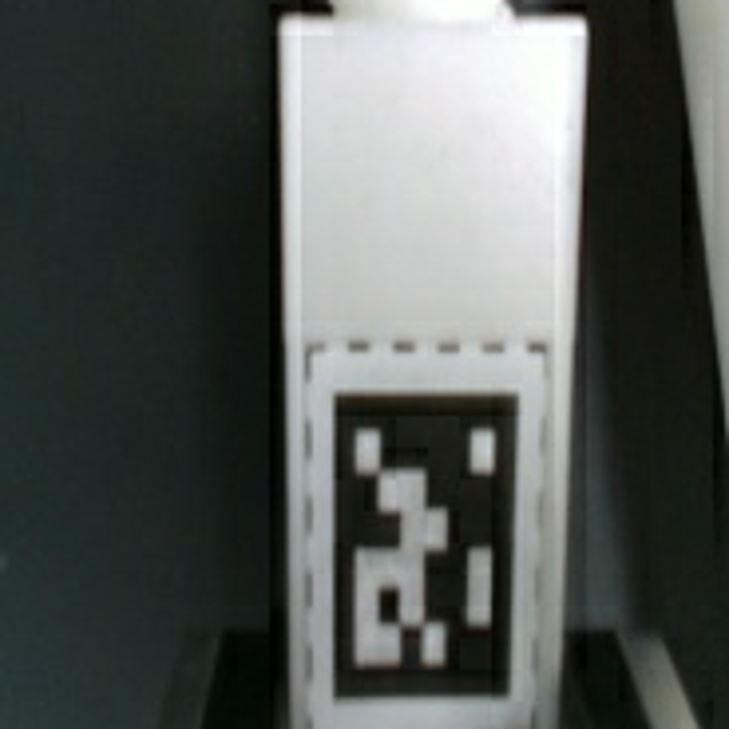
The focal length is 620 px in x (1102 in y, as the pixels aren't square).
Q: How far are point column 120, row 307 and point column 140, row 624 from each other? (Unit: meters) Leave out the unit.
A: 0.028
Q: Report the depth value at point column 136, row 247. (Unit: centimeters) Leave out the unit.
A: 9.0
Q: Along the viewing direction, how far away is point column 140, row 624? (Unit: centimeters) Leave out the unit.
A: 9.6
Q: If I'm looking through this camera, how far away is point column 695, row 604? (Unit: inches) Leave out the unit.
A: 4.0
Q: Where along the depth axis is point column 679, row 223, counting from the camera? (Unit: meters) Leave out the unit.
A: 0.094
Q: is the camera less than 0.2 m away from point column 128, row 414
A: yes
